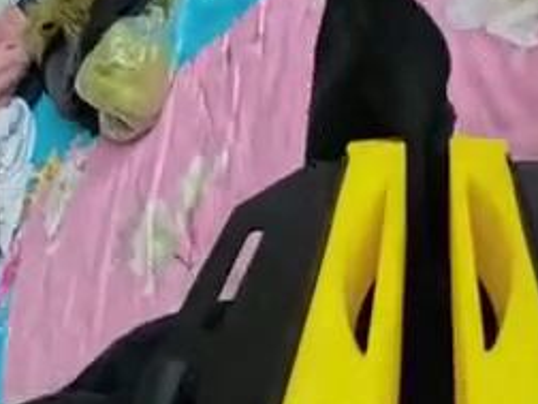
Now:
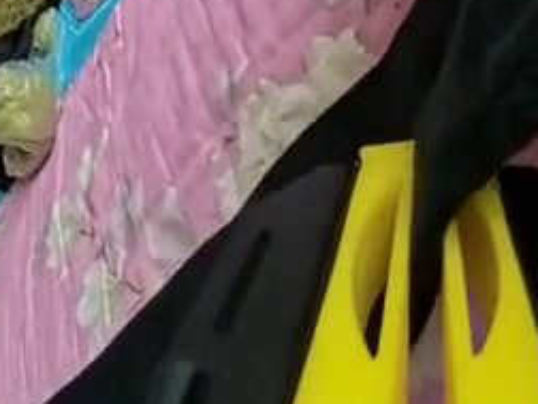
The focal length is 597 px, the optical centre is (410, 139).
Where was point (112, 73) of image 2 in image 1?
[241, 81]
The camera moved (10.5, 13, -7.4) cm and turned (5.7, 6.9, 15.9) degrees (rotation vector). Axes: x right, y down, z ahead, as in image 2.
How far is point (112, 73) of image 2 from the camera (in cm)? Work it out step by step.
Same point in image 1: (241, 81)
Lens distortion: too large to triangulate
Depth ≈ 63.2 cm
